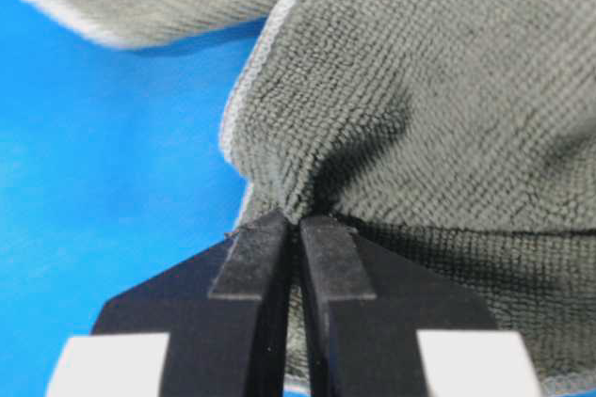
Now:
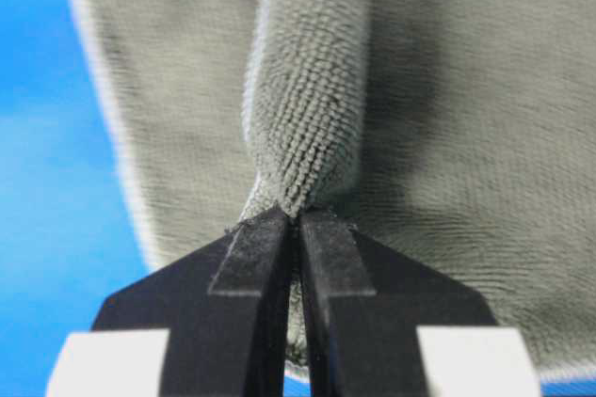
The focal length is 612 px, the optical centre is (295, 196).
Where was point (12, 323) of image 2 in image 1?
out of view
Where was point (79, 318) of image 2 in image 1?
[18, 357]
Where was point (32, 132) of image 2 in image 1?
[11, 147]
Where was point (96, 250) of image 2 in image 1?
[54, 290]
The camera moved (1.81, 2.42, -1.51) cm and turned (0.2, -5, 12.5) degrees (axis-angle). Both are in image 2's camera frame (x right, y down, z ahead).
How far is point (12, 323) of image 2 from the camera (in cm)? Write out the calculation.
Match in image 1: out of view, so can't triangulate
Depth by eye ≈ 21.8 cm
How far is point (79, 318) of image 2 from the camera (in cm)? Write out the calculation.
Match in image 1: (18, 357)
Lens distortion: small
With the camera's turn undone = (18, 357) rotated by (-0.2, 5, -12.5) degrees = (119, 403)
Shift in y = 403 - 318 = 85 px
Pixels from centre = 403 - 196 = 207 px
Depth = (focal length * move down - pixels from centre * move ahead) / shift = (612 * 2.42 - 207 * (-1.51)) / 85 = (1481.04 - (-312.57)) / 85 = 1793.61 / 85 = 21.1 cm
